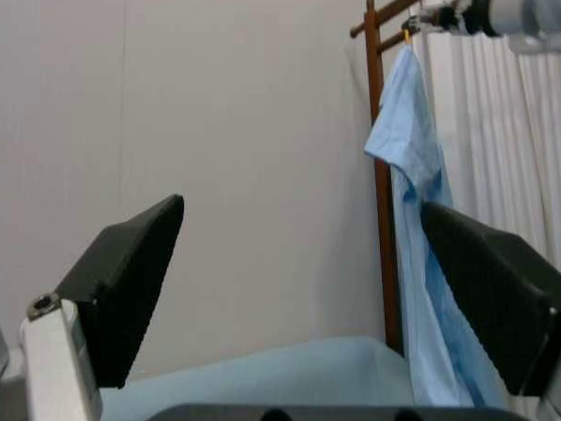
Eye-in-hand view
(1) What is the depth value of the spot at [373, 321]?
Solution: 37.6 inches.
(2) Please determine how far apart the rack pole at [385, 208] and the spot at [348, 245] are.
Solution: 5.5 inches.
(3) What's the as-the-crow-flies distance from the spot at [57, 229] to the spot at [23, 287]?
Solution: 3.3 inches.
(4) Tell me how far into the scene the rack pole at [385, 208] sits, measured from the camera.
Solution: 36.6 inches.
(5) Which is at less depth: the spot at [348, 245] or the spot at [23, 287]?
Solution: The spot at [23, 287].
(6) How far away does the spot at [381, 391] sit from the point where this was shot?
Solution: 29.4 inches.
(7) How do the spot at [57, 229] and the spot at [276, 171] compare, which is closer to the camera?
Solution: The spot at [57, 229].
